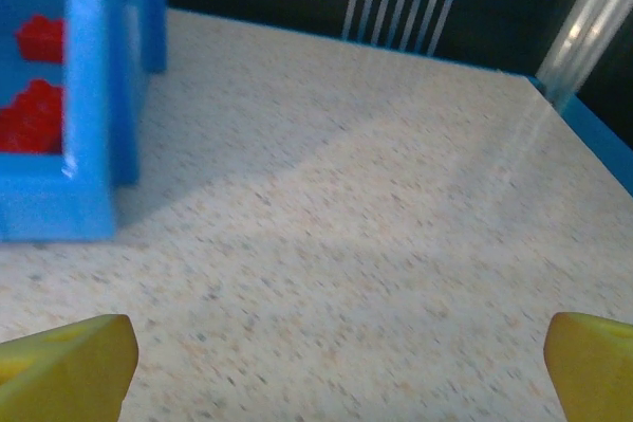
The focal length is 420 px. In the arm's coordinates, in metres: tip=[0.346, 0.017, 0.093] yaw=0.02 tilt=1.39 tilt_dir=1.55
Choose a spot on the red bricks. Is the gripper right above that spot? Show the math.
Red bricks: pixel (31, 115)
Going straight down, the gripper lands: below the picture
Error right in the picture ~ -0.154 m
Error up in the picture ~ 0.141 m
Picture right, in the arm's axes = (cos(yaw), sin(yaw)) = (cos(0.02), sin(0.02)) = (1.000, 0.020)
Picture up, in the arm's axes = (-sin(yaw), cos(yaw)) = (-0.020, 1.000)
Move = error right * picture right + error up * picture up = -0.154 * (1.000, 0.020) + 0.141 * (-0.020, 1.000) = (-0.157, 0.138) m
New position = tip + move = (0.346, 0.017) + (-0.157, 0.138) = (0.189, 0.155) m
Length of the move = sqrt((-0.157)**2 + 0.138**2) = 0.209 m
Lined up (within 0.02 m)? 0.209 >= 0.02, so no
